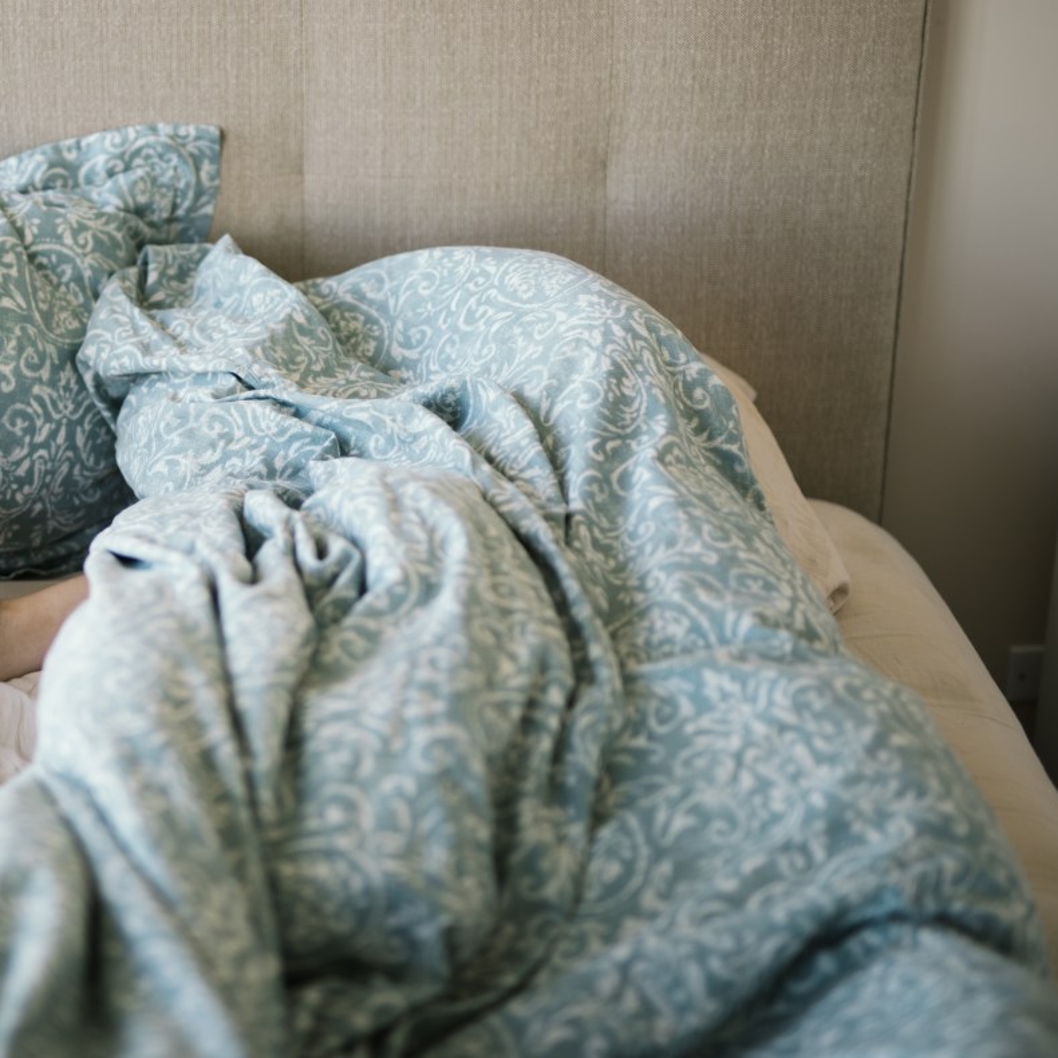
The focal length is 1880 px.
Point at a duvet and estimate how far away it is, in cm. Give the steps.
Location: (451, 714)
Edges: (66, 628), (1001, 843)
Size in the image = sqrt((1001 - 66)^2 + (843 - 628)^2) = 959 px
True size ≈ 65.3 cm
Depth = focal length * true size / size in the image = 1880 * 65.3 / 959 = 128.0 cm
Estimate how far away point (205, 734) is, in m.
1.25
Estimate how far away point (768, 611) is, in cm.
140.7
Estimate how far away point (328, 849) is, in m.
1.21
